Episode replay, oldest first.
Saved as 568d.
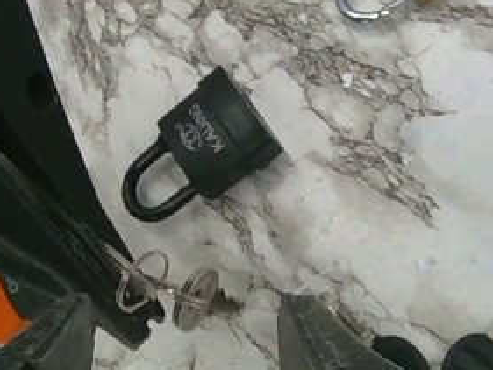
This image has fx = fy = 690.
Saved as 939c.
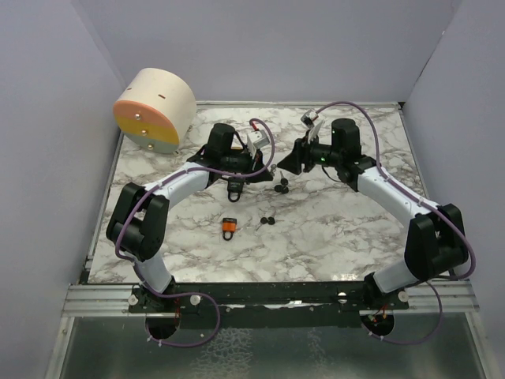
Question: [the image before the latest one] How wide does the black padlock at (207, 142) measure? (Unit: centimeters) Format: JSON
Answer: {"estimate_cm": 5.2}

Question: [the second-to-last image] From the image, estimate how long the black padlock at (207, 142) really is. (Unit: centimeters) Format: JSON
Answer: {"estimate_cm": 8.8}

